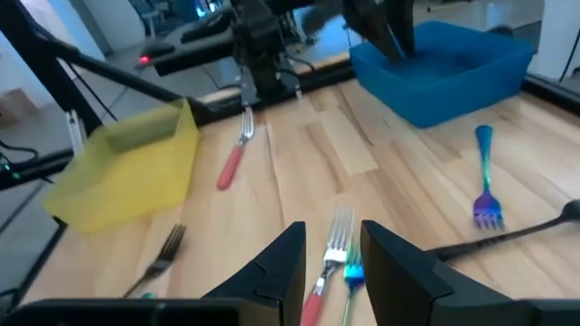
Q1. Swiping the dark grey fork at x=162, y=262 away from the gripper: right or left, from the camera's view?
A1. left

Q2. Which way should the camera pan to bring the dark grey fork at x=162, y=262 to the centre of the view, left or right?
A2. left

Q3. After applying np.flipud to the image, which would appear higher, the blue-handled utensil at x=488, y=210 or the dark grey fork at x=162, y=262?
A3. the dark grey fork

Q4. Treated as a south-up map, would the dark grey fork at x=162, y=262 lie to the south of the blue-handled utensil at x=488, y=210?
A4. no

